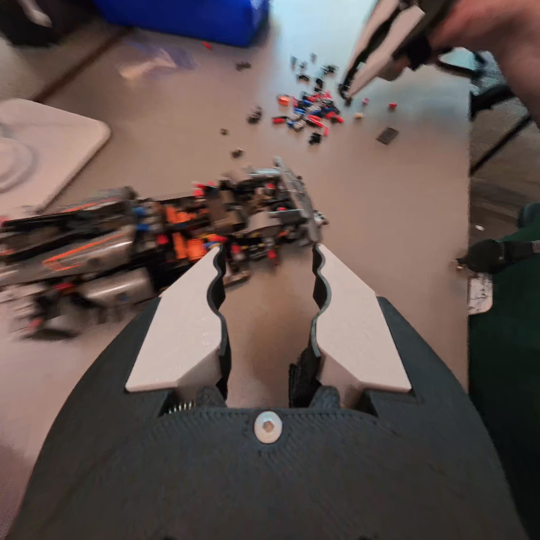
(1) camera to the half-built lego model located at [152, 234] distance pls
I need it in inches.
Solution: I'd say 7.2 inches.
(2) What's the camera's distance to the spot at [459, 495]? I need it in inches.
Solution: About 1.6 inches from the camera.
(3) I'd like to know which is nearer the camera: the spot at [261, 341] or the spot at [191, 129].
Solution: It looks like the spot at [261, 341] is nearer.
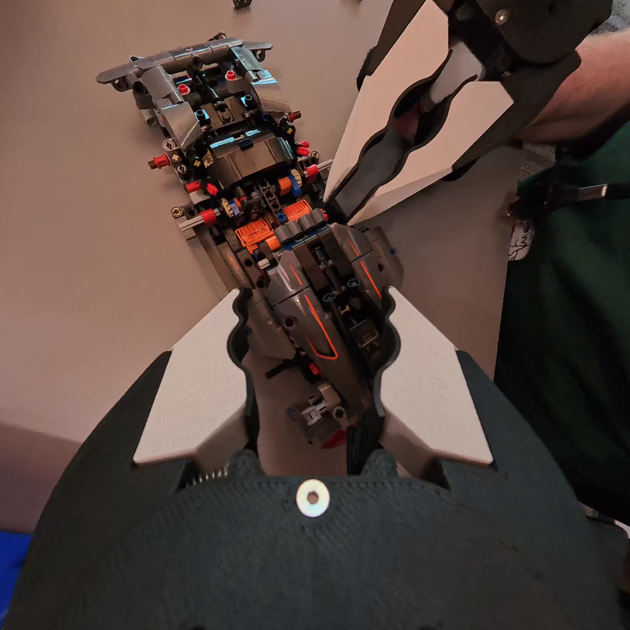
(4) camera to the tan table located at [85, 204] distance pls
I need it in inches.
Solution: I'd say 7.0 inches.
(5) What's the camera's distance to the spot at [239, 173]? I need it in inches.
Solution: About 6.4 inches from the camera.
(6) I'd like to know which is nearer the camera: the spot at [135, 292] or the spot at [369, 71].
Solution: It looks like the spot at [369, 71] is nearer.
